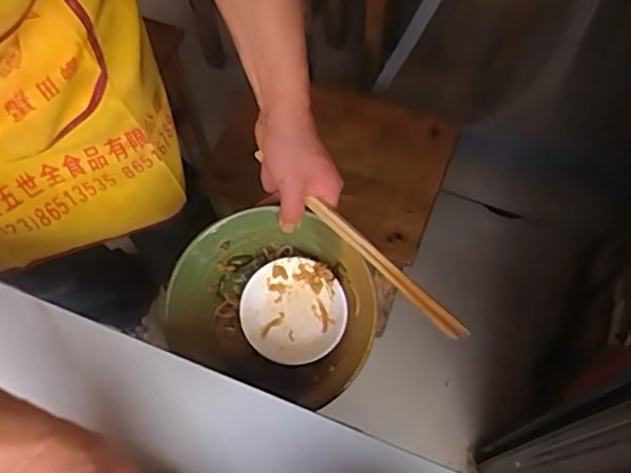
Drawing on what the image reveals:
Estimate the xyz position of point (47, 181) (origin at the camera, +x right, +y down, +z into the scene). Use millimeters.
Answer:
(-288, -59, 636)

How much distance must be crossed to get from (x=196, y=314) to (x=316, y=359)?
125mm

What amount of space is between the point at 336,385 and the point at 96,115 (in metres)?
0.356

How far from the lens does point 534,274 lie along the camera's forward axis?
113.1 centimetres

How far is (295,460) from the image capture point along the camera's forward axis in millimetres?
455

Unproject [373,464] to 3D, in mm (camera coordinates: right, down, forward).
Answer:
(44, 173, 448)

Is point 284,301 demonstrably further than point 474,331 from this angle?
No

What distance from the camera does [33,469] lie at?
1.190 feet

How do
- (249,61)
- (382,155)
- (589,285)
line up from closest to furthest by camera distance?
(249,61) < (382,155) < (589,285)

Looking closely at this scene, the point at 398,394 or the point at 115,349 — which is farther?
the point at 398,394

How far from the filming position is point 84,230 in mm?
682

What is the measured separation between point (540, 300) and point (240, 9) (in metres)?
0.840

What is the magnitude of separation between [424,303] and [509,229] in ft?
2.454

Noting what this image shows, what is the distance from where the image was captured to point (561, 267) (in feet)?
3.604

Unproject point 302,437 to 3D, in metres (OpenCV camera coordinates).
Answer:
(-0.010, 0.156, 0.459)

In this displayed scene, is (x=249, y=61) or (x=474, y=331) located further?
(x=474, y=331)

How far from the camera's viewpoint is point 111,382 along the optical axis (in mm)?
471

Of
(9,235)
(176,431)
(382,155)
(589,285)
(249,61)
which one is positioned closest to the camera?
(176,431)

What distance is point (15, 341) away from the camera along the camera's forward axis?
1.614 ft

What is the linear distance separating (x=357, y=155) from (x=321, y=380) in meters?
0.390

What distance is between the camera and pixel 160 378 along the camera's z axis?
18.69 inches

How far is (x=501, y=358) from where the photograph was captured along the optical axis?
1.091 meters

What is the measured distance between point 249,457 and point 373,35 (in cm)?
88.7
